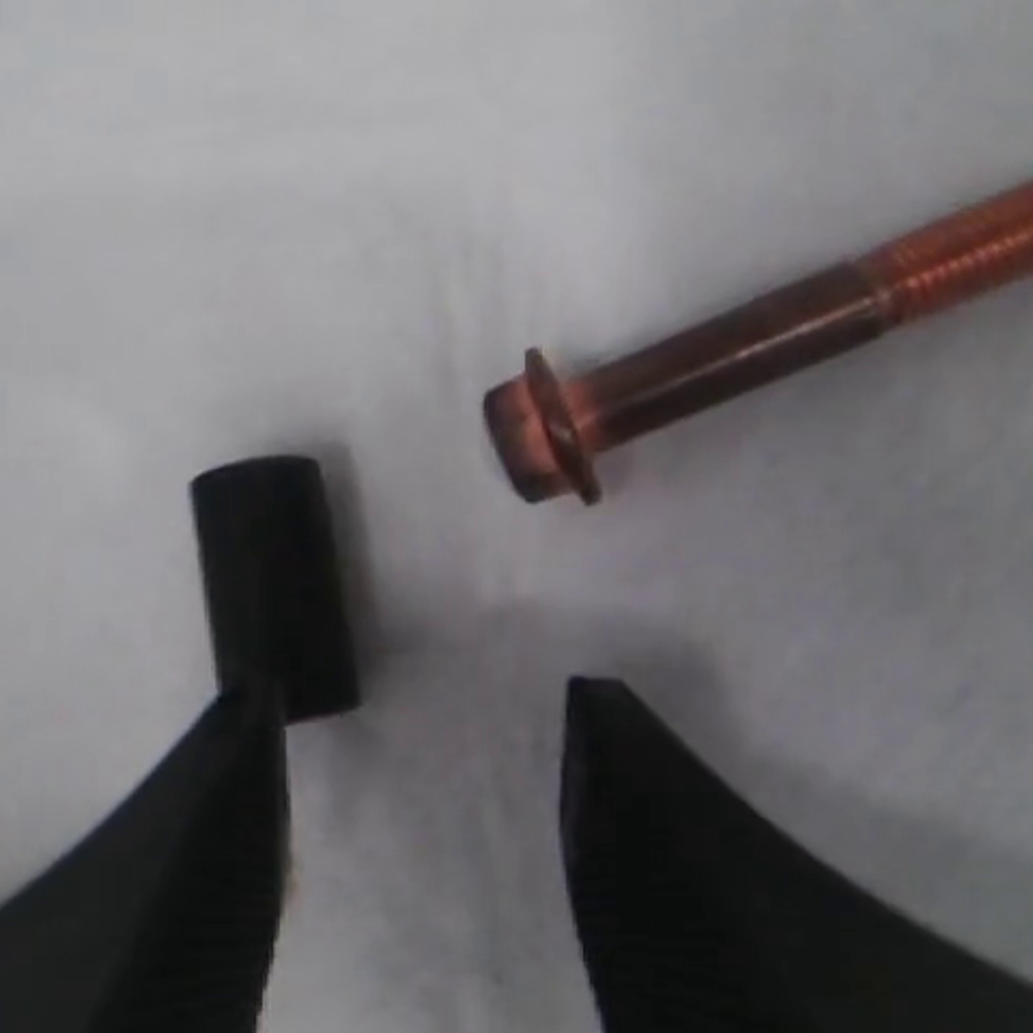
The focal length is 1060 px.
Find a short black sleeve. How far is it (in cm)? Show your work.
Location: (278, 579)
Edges: (253, 460), (297, 721)
Apparent span = √((297 - 253)² + (721 - 460)²) = 265 px
Real span ≈ 3.6 cm
Depth = focal length · real span / apparent span = 1060 · 3.6 / 265 = 14.4 cm
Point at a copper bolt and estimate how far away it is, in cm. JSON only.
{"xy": [754, 343], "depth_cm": 13.2}
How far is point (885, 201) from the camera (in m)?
0.137
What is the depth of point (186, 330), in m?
0.168
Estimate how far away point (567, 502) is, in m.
0.145
